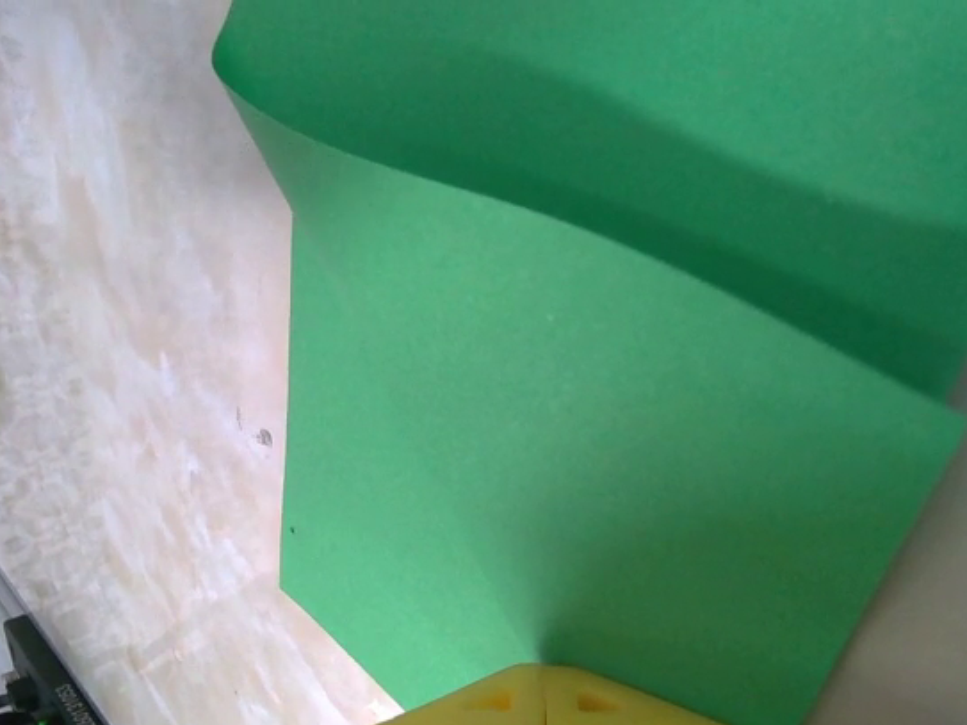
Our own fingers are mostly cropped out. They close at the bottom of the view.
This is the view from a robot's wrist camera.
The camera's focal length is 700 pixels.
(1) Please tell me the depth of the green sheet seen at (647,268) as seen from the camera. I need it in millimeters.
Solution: The green sheet seen at (647,268) lies at roughly 66 mm from the camera.
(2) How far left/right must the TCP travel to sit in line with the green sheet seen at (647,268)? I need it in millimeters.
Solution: In the left-right direction, the green sheet seen at (647,268) is displaced from the claw by 9 mm to the right.
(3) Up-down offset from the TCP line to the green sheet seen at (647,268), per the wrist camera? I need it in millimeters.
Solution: On the wrist cam picture, the green sheet seen at (647,268) is away from where the fingers aim, vertically, by 58 mm up.
